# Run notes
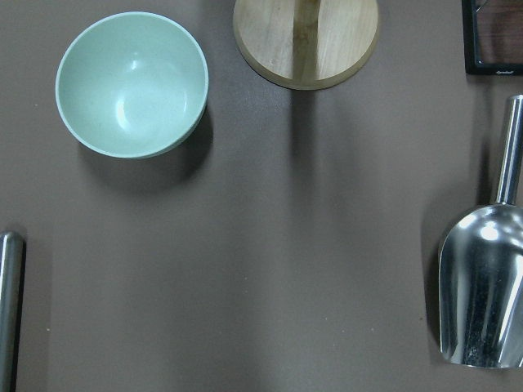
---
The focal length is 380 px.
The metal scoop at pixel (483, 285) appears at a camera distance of 32.0 cm.
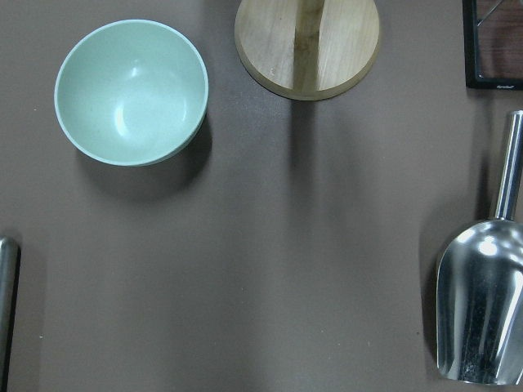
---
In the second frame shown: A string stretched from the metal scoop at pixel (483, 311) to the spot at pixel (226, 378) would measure 23.0 cm.
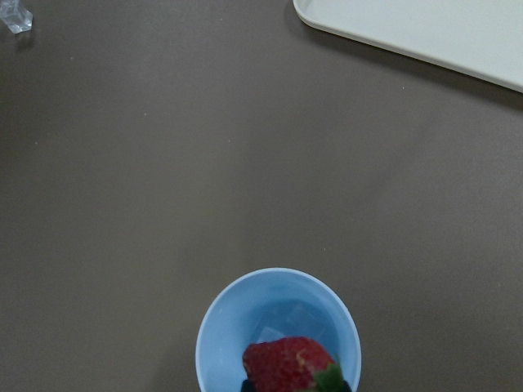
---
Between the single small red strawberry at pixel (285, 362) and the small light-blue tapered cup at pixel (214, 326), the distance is 7.3 cm.
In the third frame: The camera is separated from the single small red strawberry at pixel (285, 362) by 12.9 cm.
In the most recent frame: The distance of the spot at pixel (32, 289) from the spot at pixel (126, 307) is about 8.2 cm.
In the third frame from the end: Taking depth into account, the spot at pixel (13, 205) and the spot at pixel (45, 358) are 15.0 cm apart.
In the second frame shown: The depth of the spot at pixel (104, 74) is 36.0 cm.
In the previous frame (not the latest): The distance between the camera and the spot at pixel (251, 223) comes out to 36.2 cm.
